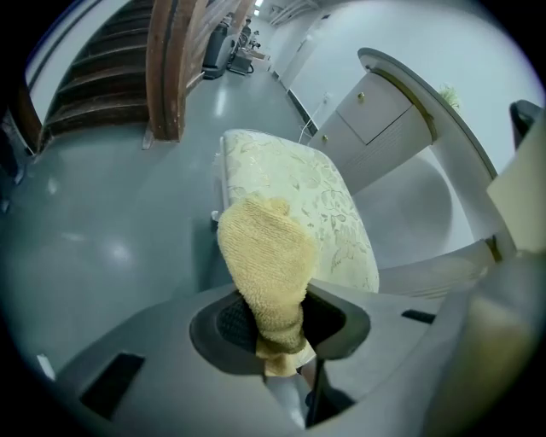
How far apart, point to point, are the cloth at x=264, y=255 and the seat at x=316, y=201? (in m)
0.122 meters
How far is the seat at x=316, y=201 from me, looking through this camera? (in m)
0.174 meters
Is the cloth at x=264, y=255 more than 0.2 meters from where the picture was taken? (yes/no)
no
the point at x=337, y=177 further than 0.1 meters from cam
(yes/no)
yes
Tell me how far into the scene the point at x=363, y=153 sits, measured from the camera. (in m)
0.399 meters
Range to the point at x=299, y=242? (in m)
0.085 meters
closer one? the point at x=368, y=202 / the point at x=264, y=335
the point at x=264, y=335
